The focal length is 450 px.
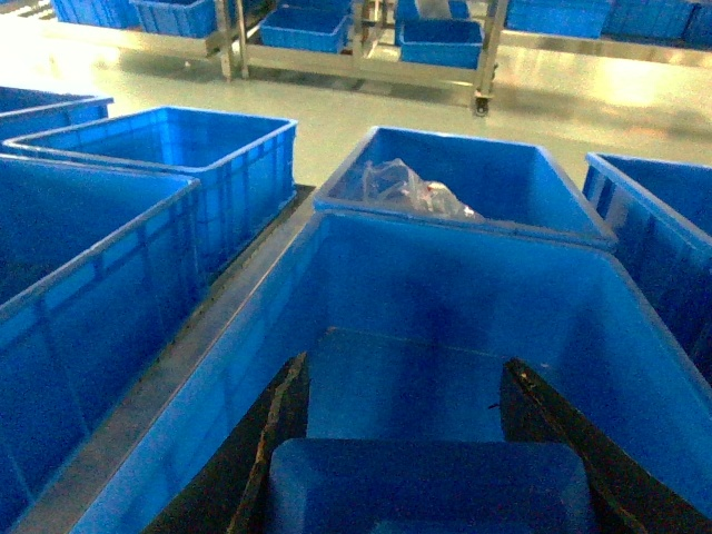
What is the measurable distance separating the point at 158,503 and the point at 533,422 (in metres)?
0.206

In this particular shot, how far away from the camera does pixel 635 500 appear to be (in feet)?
0.202

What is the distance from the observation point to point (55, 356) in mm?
357

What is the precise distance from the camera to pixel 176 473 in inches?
9.00

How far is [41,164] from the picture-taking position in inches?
23.16

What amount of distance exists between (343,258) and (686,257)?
40.3 centimetres

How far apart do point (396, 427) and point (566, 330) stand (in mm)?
221

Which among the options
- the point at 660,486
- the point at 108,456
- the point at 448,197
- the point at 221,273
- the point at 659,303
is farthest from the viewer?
the point at 448,197

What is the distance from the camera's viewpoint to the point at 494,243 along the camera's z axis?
490 millimetres

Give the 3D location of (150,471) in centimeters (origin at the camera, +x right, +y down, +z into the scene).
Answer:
(-10.0, 9.2, 20.7)

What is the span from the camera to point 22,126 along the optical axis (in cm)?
83.5

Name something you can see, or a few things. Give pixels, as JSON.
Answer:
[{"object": "empty blue bin", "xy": [468, 290]}]

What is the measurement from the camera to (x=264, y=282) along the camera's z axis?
36.2cm

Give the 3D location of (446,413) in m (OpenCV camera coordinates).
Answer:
(0.084, 0.145, 0.469)

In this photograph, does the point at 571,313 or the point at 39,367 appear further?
the point at 571,313

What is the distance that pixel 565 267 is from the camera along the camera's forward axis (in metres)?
0.482

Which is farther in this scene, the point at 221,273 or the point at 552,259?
the point at 221,273

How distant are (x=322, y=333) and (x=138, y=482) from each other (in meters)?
0.356
